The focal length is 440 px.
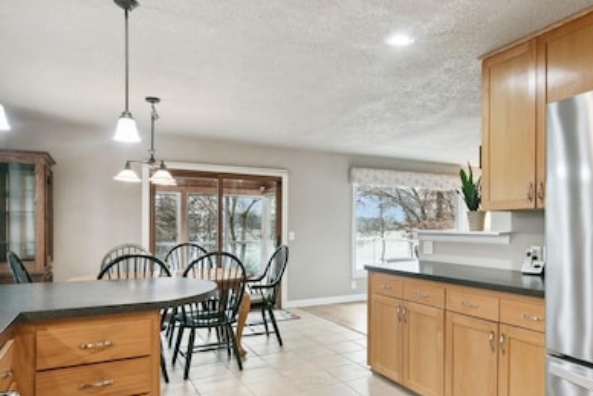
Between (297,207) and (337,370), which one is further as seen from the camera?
(297,207)

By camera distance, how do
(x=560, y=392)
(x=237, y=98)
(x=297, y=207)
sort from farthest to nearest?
(x=297, y=207), (x=237, y=98), (x=560, y=392)

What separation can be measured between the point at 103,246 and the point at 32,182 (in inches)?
46.8

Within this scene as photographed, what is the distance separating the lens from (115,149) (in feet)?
18.7

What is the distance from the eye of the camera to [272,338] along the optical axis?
4.79 metres

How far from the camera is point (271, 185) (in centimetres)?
655

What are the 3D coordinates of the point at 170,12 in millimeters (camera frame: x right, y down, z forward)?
(-654, -988, 2542)

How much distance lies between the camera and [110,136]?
5.65 m

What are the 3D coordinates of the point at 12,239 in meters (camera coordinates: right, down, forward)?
(-2.66, 0.41, 4.65)

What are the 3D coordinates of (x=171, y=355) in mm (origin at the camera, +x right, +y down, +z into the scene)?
(-1104, 1443, 4188)

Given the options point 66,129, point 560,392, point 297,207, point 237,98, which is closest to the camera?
point 560,392

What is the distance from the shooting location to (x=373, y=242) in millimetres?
7245

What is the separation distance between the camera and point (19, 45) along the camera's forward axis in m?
3.12

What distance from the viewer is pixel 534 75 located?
99.1 inches

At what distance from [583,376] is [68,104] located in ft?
15.5

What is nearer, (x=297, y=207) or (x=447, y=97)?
(x=447, y=97)

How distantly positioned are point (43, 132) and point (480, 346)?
5.12m

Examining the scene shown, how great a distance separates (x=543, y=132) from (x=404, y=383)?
196cm

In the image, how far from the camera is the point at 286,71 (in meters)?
3.36

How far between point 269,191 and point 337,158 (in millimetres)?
1187

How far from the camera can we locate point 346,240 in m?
6.93

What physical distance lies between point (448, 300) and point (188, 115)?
336cm

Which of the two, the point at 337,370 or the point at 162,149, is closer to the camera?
the point at 337,370
